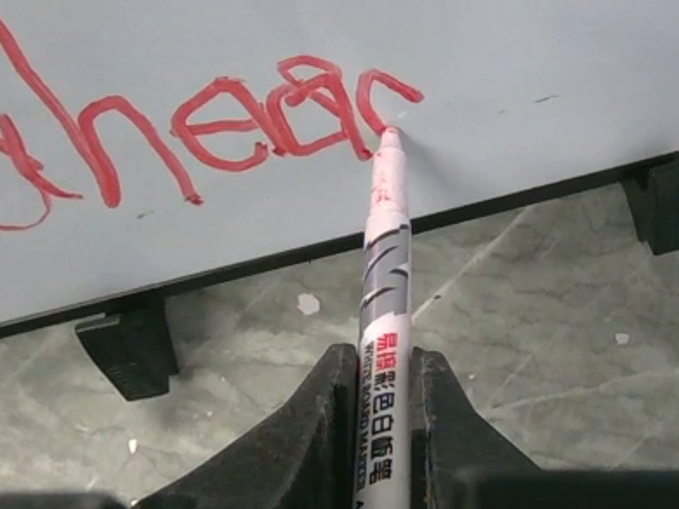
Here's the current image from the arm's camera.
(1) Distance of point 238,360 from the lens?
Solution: 23.7 cm.
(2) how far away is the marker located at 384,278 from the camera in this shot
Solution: 15.4 cm.
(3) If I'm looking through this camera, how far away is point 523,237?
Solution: 23.2 cm.
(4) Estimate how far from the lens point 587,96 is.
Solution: 18.6 cm.
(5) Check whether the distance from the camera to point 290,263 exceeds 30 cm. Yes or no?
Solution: No.
